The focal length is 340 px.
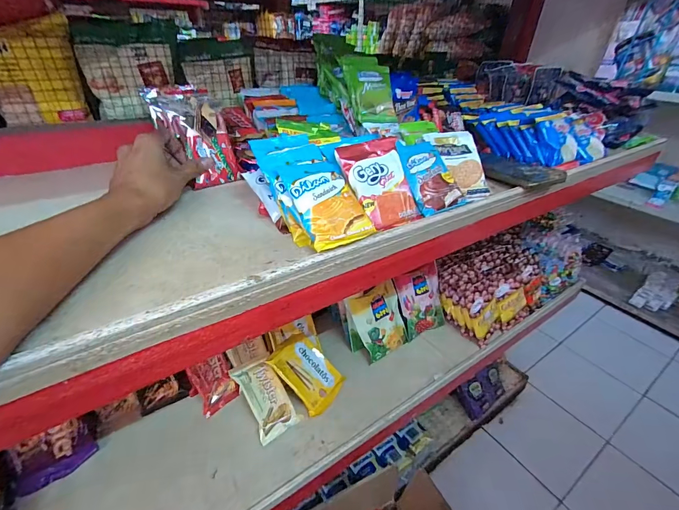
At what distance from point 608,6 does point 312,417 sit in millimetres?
1085

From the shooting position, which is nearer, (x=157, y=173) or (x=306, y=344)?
(x=157, y=173)

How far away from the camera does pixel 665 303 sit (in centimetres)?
149.6

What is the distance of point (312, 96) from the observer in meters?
0.608

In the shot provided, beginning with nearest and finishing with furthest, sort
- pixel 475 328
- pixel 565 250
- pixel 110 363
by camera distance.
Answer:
pixel 110 363 → pixel 475 328 → pixel 565 250

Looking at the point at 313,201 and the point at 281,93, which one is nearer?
the point at 313,201

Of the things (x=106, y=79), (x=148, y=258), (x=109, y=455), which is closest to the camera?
(x=148, y=258)

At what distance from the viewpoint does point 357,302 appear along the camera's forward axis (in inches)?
26.72

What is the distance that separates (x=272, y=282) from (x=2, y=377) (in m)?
0.173

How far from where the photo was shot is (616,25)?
751mm

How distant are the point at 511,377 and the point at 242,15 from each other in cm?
193.8

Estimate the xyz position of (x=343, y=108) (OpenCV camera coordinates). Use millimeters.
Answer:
(7, -253, 586)

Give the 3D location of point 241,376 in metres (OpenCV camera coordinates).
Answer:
(-0.176, 0.218, 0.608)

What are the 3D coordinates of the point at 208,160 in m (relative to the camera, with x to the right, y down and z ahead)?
(-0.166, -0.120, 0.430)

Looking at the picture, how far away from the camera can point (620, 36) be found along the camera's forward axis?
746mm

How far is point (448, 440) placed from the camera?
38.90 inches

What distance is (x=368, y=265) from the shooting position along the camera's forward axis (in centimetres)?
35.1

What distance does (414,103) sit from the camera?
1.970 ft

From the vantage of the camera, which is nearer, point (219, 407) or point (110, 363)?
point (110, 363)

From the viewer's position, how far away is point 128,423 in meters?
0.577

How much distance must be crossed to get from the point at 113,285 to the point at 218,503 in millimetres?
401

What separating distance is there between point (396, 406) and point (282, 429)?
0.203m

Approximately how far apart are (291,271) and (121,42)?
1.545 ft
